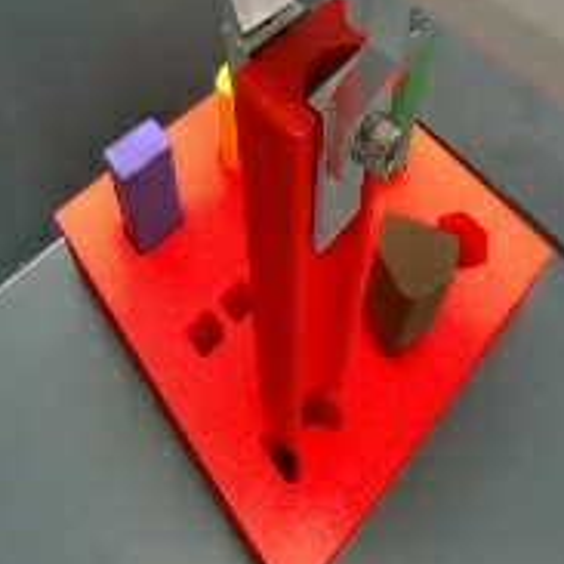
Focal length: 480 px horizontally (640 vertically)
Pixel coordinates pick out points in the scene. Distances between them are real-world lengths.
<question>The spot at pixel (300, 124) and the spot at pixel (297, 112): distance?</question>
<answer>0.3 centimeters</answer>
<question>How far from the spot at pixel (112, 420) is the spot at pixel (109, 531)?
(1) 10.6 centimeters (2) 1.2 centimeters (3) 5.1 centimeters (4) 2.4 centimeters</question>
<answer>(3)</answer>
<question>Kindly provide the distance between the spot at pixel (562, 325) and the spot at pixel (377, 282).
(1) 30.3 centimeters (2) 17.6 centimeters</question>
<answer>(2)</answer>
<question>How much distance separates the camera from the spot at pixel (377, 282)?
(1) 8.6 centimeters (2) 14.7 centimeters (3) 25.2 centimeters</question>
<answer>(3)</answer>
